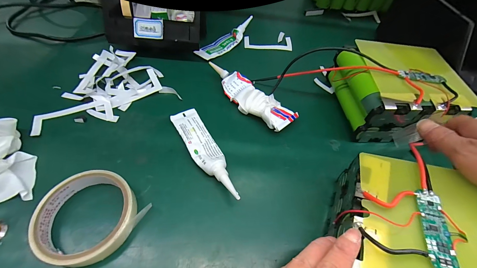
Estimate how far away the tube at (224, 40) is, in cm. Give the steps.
Edge pixels: (194, 53), (253, 15)
Real span ~ 13.9 cm
Apparent span = sqrt((253 - 194)**2 + (53 - 15)**2) = 70 px
Focal length ~ 220 px
Distance = focal length * real span / apparent span = 220 * 13.9 / 70 = 43.7 cm
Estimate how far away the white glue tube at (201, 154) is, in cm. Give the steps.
Edge pixels: (181, 112), (237, 199)
Real span ~ 13.5 cm
Apparent span = sqrt((237 - 181)**2 + (199 - 112)**2) = 103 px
Distance = focal length * real span / apparent span = 220 * 13.5 / 103 = 28.8 cm
